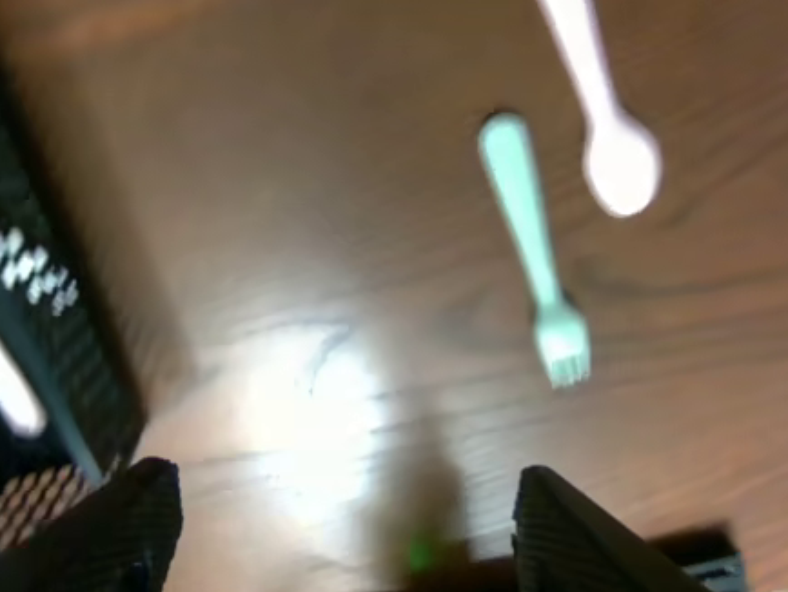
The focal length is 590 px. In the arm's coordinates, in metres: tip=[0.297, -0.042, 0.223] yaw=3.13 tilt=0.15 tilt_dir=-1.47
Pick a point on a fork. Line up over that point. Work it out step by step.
Fork: at (503, 138)
Spot straight below the gripper: (352, 234)
Error right in the picture ≈ 0.075 m
Error up in the picture ≈ 0.052 m
Picture right, in the arm's axes = (cos(yaw), sin(yaw)) = (cos(3.13), sin(3.13)) = (-1.000, 0.012)
Picture up, in the arm's axes = (-sin(yaw), cos(yaw)) = (-0.012, -1.000)
Move = error right × picture right + error up × picture up = 0.075 × (-1.000, 0.012) + 0.052 × (-0.012, -1.000) = (-0.076, -0.051) m
New position = tip + move = (0.297, -0.042) + (-0.076, -0.051) = (0.221, -0.093) m
Length of the move = √((-0.076)² + (-0.051)²) = 0.092 m
Lined up before moving (within 0.02 m)? 0.092 ≥ 0.02, so no
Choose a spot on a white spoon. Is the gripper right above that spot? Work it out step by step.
White spoon: at (621, 155)
Spot straight below the gripper: (352, 234)
Error right in the picture ≈ 0.136 m
Error up in the picture ≈ 0.045 m
Picture right, in the arm's axes = (cos(yaw), sin(yaw)) = (cos(3.13), sin(3.13)) = (-1.000, 0.012)
Picture up, in the arm's axes = (-sin(yaw), cos(yaw)) = (-0.012, -1.000)
Move = error right × picture right + error up × picture up = 0.136 × (-1.000, 0.012) + 0.045 × (-0.012, -1.000) = (-0.137, -0.043) m
New position = tip + move = (0.297, -0.042) + (-0.137, -0.043) = (0.160, -0.085) m
Length of the move = √((-0.137)² + (-0.043)²) = 0.144 m
Lined up (within 0.02 m)? 0.144 ≥ 0.02, so no
